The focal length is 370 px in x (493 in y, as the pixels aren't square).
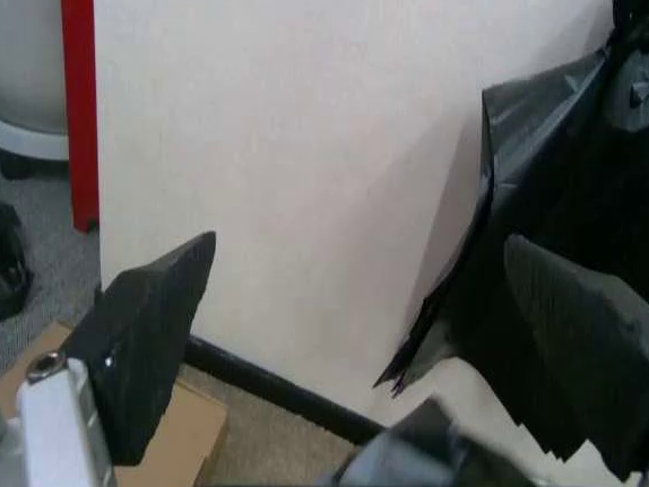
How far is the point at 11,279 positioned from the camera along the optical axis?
62.6 centimetres

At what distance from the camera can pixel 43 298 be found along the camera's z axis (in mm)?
670

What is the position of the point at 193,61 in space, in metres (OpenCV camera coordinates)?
(-0.166, -0.174, 0.467)

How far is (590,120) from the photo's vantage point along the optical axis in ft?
1.159

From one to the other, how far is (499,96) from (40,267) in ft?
2.702

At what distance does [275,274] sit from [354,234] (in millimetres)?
133

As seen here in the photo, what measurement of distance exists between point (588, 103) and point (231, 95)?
39.8 cm

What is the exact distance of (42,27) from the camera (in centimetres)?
70.5

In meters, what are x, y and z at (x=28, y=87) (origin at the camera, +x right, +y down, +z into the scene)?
(-0.610, -0.241, 0.755)

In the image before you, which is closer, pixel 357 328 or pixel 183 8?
pixel 183 8

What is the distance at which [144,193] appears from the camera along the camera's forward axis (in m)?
0.550

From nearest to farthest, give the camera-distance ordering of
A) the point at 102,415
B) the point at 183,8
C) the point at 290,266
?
the point at 102,415
the point at 183,8
the point at 290,266

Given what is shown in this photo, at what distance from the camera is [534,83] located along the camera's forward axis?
35.5cm

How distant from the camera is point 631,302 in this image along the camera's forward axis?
8.4 centimetres

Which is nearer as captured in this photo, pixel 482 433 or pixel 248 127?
pixel 248 127

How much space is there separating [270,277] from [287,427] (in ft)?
0.692

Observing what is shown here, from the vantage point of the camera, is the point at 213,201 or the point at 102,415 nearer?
the point at 102,415

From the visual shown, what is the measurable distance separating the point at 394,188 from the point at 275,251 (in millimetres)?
187

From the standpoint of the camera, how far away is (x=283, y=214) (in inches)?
20.44

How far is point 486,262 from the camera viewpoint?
37.3 cm

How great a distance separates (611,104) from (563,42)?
0.073 m

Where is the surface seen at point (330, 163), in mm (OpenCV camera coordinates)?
(8, -79, 481)

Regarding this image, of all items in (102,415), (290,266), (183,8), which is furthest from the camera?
(290,266)
